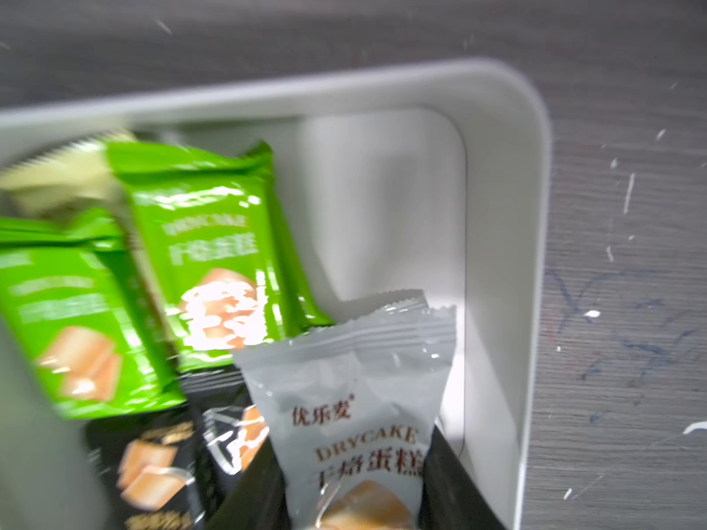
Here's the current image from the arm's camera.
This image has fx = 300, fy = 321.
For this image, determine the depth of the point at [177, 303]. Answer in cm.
10.6 cm.

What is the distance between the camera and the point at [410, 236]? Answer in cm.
13.5 cm.

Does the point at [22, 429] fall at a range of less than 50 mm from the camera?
No.

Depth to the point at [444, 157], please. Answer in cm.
12.6 cm.

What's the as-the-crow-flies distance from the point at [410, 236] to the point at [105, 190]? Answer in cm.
11.7 cm.

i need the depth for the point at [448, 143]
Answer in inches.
4.9 in.

